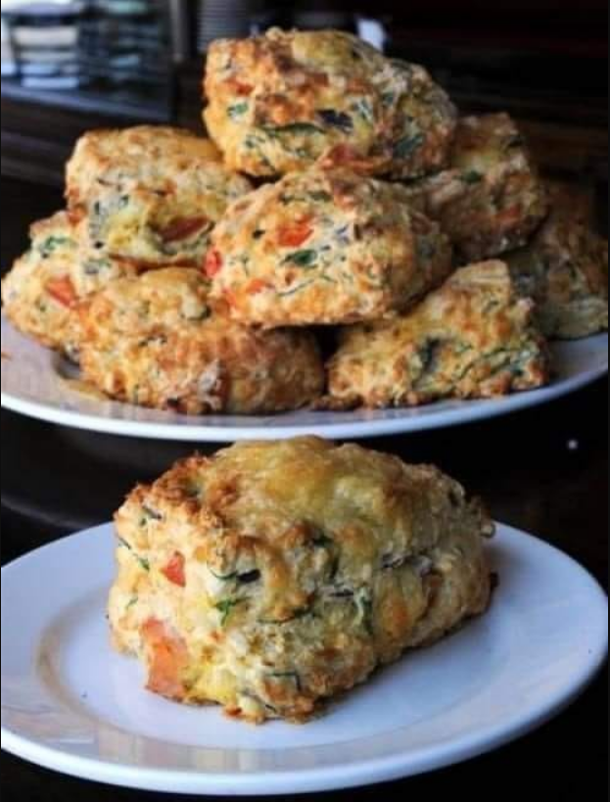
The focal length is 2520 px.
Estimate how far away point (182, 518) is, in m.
0.61
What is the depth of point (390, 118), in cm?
90.1
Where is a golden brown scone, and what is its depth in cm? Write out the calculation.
Position in the image: (291, 572)
Edges: (109, 607), (491, 534)
Span in the image = sqrt((491 - 109)**2 + (607 - 534)**2) = 389 px
Actual span ~ 9.5 cm
Depth = focal length * actual span / span in the image = 2520 * 9.5 / 389 = 61.5 cm
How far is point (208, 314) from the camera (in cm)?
87.1
